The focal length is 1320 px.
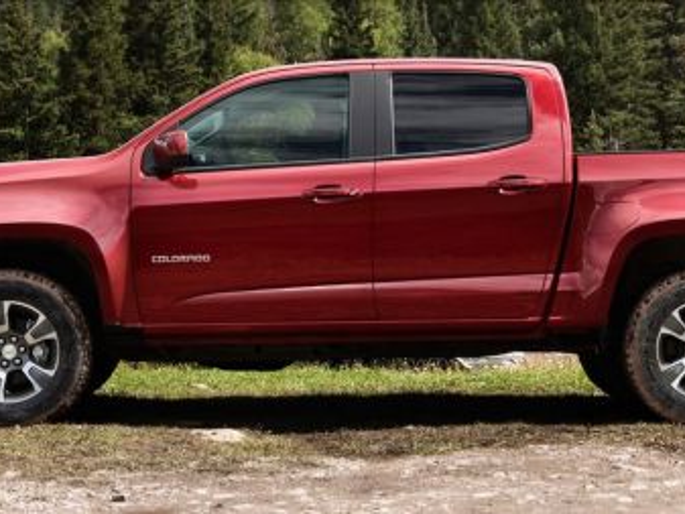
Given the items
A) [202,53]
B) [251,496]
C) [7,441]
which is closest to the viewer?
[251,496]

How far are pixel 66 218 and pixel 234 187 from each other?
35.3 inches

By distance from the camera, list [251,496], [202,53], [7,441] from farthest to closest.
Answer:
1. [202,53]
2. [7,441]
3. [251,496]

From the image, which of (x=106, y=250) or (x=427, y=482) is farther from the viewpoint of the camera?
(x=106, y=250)

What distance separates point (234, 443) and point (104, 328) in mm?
1075

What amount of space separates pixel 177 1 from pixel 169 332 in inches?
2487

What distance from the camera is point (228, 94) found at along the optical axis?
7.10m

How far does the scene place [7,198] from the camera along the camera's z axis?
697cm

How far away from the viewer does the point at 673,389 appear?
6923mm

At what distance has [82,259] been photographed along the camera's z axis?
7.05 metres

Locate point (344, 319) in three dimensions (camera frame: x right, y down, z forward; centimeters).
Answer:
(1, 33, 695)

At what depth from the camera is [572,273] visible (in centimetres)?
691

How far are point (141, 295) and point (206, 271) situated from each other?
14.8 inches

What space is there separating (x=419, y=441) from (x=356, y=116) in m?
1.80

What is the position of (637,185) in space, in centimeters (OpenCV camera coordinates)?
(154, -37, 686)

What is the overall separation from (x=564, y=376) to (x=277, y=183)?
385cm

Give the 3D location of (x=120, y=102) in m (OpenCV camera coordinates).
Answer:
(-10.36, -7.23, 61.70)

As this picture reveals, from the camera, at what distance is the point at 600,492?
533 cm

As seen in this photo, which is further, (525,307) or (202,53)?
(202,53)

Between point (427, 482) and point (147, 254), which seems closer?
point (427, 482)

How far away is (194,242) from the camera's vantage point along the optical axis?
22.7 ft

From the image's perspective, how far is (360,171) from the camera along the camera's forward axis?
696 cm

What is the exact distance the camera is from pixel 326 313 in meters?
6.93
